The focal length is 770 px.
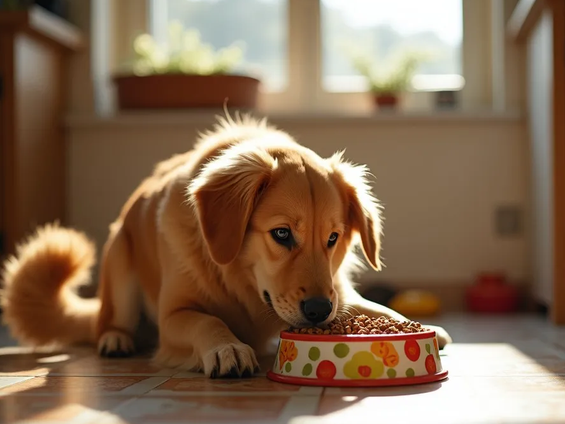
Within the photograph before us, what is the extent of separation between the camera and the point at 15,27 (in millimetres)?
3578

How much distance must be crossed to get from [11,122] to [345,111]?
5.63ft

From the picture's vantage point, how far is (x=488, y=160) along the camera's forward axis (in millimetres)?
3832

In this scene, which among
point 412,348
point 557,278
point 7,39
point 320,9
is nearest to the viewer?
point 412,348

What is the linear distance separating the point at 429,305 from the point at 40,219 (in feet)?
6.37

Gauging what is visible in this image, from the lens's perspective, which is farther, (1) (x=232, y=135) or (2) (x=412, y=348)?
(1) (x=232, y=135)

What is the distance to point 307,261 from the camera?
1830 mm

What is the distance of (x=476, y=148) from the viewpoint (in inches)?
151

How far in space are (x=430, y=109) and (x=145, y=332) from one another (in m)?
2.26

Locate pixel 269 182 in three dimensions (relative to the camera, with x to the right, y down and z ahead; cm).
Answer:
(-3, -7, 194)

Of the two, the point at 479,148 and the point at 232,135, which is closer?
the point at 232,135

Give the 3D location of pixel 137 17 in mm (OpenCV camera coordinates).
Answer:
(-825, -1104, 4377)

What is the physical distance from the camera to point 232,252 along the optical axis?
75.0 inches

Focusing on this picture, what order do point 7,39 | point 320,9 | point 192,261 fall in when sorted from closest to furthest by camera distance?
point 192,261
point 7,39
point 320,9

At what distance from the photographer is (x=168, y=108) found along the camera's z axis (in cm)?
401

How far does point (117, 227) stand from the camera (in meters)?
2.56

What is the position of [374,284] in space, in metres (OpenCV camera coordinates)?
(0.46, 0.36, 3.85)

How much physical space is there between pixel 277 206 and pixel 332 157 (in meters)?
0.37

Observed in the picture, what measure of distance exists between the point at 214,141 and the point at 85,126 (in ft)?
6.46

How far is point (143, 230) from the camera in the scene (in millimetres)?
2384

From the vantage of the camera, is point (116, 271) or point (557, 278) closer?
point (116, 271)

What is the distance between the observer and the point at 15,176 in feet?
11.8

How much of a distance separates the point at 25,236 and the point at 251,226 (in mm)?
2036
